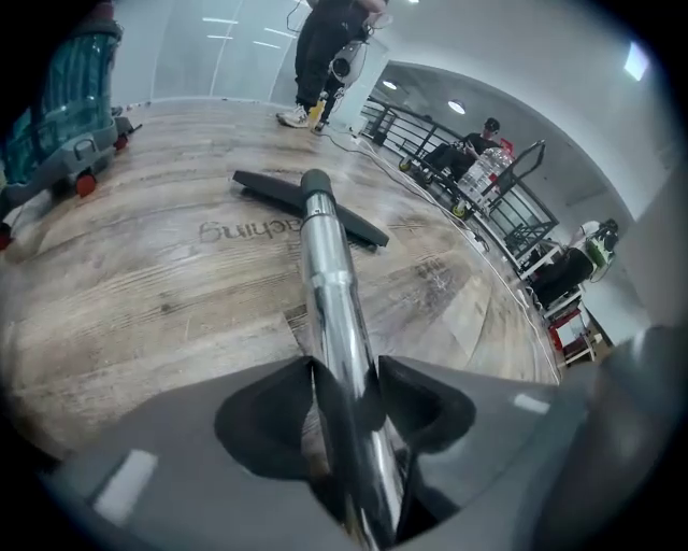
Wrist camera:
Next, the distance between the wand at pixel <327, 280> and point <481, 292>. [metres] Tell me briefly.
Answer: The distance separating the wand at pixel <327, 280> and point <481, 292> is roughly 0.531 metres.
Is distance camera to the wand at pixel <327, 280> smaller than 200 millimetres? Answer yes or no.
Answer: Yes
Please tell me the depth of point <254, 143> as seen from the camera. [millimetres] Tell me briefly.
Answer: Along the camera's viewing axis, point <254, 143> is 393 millimetres out.
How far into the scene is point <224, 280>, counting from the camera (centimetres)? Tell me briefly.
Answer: Point <224, 280> has a depth from the camera of 14.1 centimetres.
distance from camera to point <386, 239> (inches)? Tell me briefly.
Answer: Point <386, 239> is at a depth of 10.5 inches.
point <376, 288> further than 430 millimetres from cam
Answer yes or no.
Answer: No
